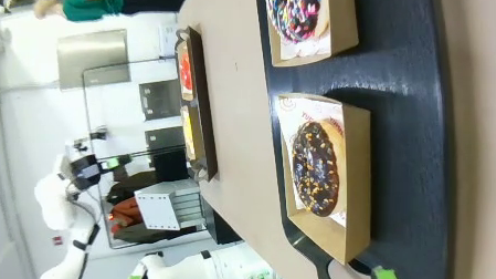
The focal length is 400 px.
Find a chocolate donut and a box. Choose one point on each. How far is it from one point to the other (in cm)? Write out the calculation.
Chocolate donut: at (316, 168), depth: about 37.4 cm
Box: at (352, 183), depth: about 33.2 cm
Offset across the image: about 2.8 cm
Depth offset = 37.4 - 33.2 = 4.2 cm
Total distance = sqrt(offset across the image^2 + depth offset^2) = sqrt(2.8^2 + 4.2^2) = 5.0 cm
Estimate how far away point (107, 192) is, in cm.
411.8
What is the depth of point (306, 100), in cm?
37.9
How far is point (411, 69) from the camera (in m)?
0.27
